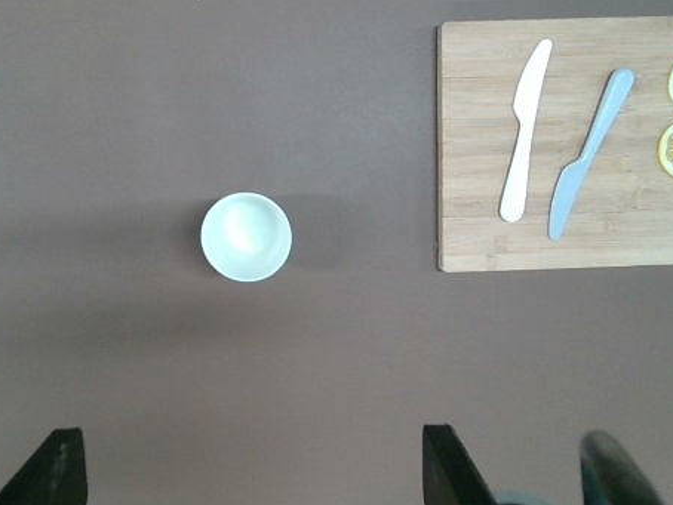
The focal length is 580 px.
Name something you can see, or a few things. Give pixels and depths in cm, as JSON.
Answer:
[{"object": "cutting board", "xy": [614, 224], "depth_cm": 58.2}]

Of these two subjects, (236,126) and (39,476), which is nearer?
(39,476)

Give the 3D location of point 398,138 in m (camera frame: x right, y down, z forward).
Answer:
(0.059, -0.111, 0.561)

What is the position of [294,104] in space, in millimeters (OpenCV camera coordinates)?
(-41, -143, 546)

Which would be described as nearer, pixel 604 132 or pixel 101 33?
pixel 101 33

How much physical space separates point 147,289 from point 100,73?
21.4 cm

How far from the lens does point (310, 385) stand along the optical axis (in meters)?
0.592

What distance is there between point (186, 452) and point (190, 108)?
34.9 cm

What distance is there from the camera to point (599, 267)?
602mm

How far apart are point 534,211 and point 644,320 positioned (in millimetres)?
172

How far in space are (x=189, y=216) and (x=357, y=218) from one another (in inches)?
6.54

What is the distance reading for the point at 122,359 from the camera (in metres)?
0.568

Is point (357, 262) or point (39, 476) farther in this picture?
point (357, 262)

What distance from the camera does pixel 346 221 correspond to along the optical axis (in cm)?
56.9

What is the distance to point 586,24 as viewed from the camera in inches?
21.53

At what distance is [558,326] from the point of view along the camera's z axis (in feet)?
1.993

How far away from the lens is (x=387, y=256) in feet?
1.898

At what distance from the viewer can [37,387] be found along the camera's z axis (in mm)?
564
